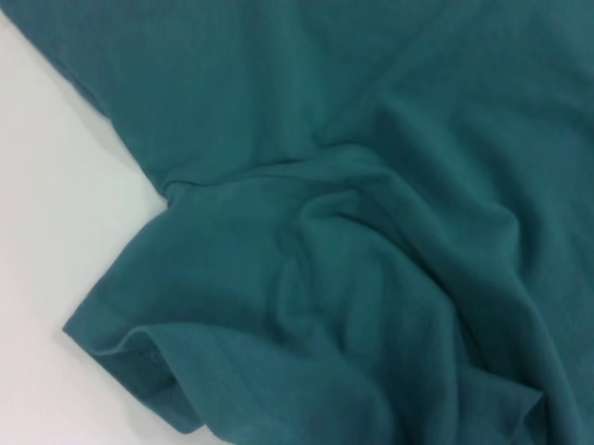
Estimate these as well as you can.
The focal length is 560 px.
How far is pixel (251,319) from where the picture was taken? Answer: The camera is 23 centimeters from pixel (251,319).
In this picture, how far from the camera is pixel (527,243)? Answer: The camera is 23 centimeters from pixel (527,243).
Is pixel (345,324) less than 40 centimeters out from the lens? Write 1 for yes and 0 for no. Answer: 1
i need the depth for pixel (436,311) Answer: Pixel (436,311) sits about 21 centimeters away.
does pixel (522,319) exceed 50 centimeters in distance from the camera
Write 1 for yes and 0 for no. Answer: 0
